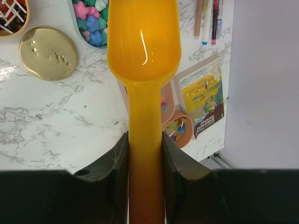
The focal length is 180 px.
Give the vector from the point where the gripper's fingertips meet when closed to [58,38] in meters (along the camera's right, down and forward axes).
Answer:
(-0.140, -0.137, 0.134)

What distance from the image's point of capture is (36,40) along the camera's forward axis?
0.892 feet

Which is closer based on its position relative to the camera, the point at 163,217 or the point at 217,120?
the point at 163,217

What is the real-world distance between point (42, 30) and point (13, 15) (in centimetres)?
3.7

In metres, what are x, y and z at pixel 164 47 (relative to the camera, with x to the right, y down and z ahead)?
(0.009, -0.039, 0.109)

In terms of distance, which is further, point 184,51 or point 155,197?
point 184,51

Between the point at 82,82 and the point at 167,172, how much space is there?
0.29 metres

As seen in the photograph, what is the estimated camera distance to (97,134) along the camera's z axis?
402 millimetres

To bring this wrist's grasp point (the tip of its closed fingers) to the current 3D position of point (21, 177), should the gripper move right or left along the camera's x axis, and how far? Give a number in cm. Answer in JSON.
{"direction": "left", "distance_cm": 2.2}

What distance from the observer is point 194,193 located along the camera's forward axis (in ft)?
0.16

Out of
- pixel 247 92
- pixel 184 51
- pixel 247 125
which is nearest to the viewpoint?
pixel 184 51

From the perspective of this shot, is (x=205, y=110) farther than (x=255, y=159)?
No

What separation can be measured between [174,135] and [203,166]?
401 mm

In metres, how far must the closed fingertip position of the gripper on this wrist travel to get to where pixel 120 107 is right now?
0.26

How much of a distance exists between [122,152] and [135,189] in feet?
0.09

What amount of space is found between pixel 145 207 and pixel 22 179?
8.7 cm

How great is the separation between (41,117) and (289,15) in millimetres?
497

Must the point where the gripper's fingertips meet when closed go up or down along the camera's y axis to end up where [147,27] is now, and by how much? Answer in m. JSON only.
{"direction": "up", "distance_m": 0.071}

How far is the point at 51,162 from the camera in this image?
0.38 metres

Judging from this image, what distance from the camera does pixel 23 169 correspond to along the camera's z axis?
1.173 ft

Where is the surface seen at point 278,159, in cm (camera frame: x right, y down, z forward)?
(34.0, 12.3, 47.3)

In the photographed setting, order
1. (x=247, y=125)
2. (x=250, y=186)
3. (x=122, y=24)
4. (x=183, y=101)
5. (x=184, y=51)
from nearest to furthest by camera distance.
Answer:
(x=250, y=186), (x=122, y=24), (x=184, y=51), (x=183, y=101), (x=247, y=125)

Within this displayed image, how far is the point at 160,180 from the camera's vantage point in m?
0.11

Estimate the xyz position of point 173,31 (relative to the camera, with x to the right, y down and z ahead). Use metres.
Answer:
(0.015, -0.049, 0.110)

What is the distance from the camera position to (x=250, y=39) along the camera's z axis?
424mm

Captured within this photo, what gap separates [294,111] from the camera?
0.39 metres

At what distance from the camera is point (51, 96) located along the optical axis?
1.067 ft
